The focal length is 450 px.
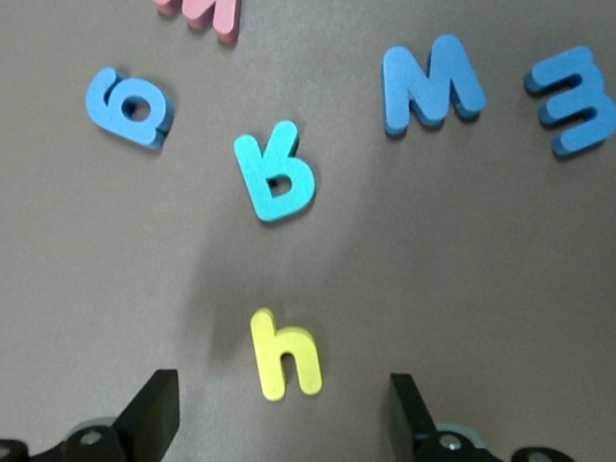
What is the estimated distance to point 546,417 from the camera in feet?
0.563

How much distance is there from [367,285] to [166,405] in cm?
8.4

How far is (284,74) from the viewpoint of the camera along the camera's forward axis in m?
0.179

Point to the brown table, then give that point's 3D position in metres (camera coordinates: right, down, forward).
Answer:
[79,276], at (-0.093, 0.018, 0.181)

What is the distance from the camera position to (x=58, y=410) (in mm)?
180

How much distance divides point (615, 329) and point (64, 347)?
0.219 m

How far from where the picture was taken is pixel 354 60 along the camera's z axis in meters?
0.178

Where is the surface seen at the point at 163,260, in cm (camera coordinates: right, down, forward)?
(-5.8, 1.2, 18.0)

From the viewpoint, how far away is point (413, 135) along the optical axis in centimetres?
17.7

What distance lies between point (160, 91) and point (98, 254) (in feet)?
0.230

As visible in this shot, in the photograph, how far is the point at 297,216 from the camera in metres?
0.178

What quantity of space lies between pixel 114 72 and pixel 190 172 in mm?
49

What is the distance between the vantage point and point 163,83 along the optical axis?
18.1 cm

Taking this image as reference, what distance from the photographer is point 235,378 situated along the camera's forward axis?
0.177 meters

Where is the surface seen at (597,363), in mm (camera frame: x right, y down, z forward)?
(113, 52, 171)
